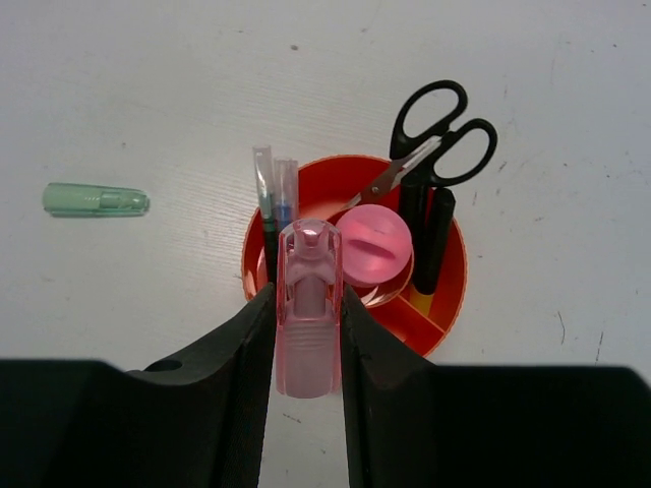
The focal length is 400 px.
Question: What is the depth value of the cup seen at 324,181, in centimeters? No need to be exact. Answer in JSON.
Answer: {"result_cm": 29}

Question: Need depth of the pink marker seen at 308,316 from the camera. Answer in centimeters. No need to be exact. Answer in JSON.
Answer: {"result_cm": 14}

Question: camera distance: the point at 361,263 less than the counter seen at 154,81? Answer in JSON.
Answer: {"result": true}

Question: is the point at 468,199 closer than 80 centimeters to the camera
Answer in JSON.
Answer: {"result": true}

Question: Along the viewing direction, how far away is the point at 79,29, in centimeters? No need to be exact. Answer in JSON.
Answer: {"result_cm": 38}

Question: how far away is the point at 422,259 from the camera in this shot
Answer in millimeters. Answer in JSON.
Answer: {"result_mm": 275}

